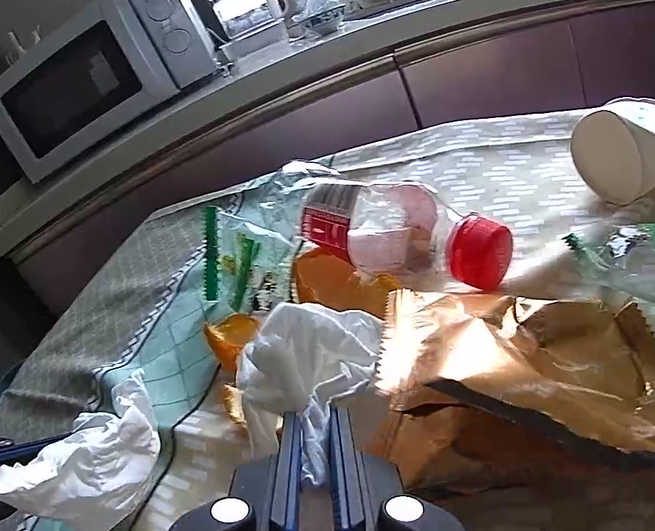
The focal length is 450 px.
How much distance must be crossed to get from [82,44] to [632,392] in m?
0.897

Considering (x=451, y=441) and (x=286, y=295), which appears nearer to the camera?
(x=451, y=441)

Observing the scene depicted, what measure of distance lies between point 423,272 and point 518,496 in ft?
0.418

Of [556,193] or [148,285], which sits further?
[148,285]

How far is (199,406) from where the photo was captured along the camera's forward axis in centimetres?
21.2

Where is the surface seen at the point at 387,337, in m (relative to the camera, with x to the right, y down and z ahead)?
(0.017, 0.020, 0.122)

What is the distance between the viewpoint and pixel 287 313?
130 mm

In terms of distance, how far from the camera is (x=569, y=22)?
61.3 centimetres

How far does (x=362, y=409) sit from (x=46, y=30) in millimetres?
1255

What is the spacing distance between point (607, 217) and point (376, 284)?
0.130 metres

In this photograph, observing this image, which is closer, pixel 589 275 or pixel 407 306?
pixel 407 306

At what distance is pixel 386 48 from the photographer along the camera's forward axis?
60.7 centimetres

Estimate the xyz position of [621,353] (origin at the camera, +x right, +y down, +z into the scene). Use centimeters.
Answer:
(9.0, 2.4, 11.2)

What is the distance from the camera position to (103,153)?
0.614 m

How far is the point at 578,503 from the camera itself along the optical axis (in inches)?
4.27

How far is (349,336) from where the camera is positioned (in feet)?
0.415

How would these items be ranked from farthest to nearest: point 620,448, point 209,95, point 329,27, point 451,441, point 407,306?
1. point 329,27
2. point 209,95
3. point 407,306
4. point 451,441
5. point 620,448

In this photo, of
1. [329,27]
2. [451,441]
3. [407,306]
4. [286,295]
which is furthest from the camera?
[329,27]

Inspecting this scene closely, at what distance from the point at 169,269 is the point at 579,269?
305 mm

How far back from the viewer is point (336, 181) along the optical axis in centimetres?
21.4

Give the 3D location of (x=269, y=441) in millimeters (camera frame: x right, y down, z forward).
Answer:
(-17, 51, 121)

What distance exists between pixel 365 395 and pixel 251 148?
1.896ft

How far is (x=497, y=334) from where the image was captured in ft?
0.391
